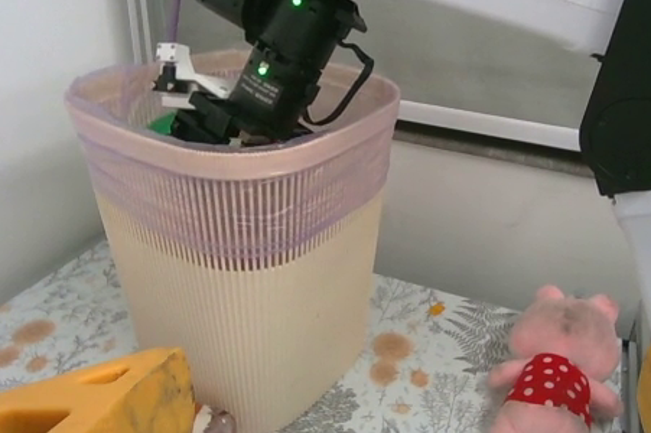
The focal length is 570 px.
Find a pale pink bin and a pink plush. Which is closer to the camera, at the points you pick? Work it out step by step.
Pale pink bin: at (244, 247), depth ≈ 42.3 cm
Pink plush: at (565, 345), depth ≈ 56.7 cm
Depths: 42.3 < 56.7
Closer: pale pink bin
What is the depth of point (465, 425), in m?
0.557
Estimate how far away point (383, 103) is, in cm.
56.0
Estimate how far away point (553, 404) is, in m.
0.502
